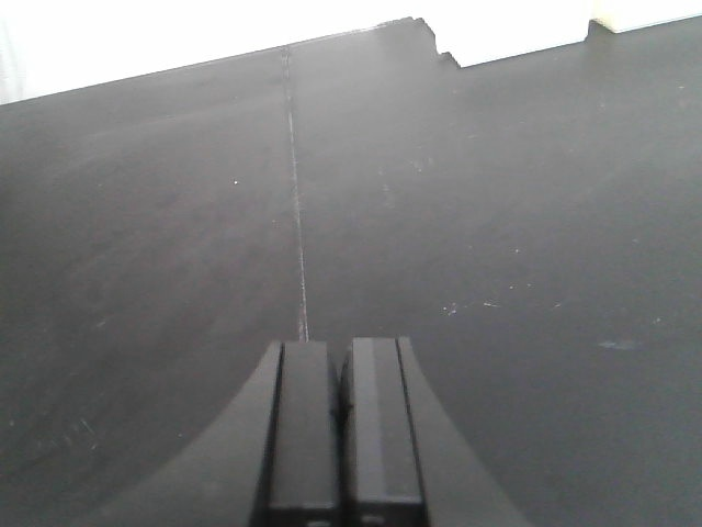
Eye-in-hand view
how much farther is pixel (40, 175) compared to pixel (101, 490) about 289 millimeters
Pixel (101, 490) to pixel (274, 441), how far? about 210 millimeters
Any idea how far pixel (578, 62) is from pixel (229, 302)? about 403 millimeters
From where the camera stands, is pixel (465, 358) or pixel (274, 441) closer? pixel (274, 441)
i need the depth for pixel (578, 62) about 515 millimeters
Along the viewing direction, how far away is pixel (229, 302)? about 336 millimeters
